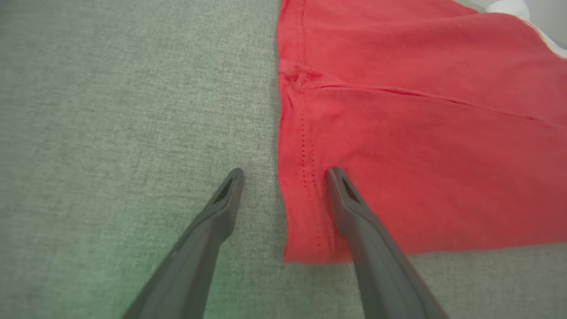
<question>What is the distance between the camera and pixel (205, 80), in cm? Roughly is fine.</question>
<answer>Around 11 cm.</answer>
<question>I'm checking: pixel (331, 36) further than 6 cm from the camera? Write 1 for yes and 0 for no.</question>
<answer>1</answer>
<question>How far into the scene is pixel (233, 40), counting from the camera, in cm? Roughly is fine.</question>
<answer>Around 13 cm.</answer>
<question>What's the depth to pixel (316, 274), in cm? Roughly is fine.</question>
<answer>Approximately 10 cm.</answer>
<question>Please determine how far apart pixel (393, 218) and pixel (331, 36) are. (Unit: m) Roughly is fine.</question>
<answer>That's roughly 0.12 m.</answer>
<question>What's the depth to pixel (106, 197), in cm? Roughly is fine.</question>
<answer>Estimated at 9 cm.</answer>
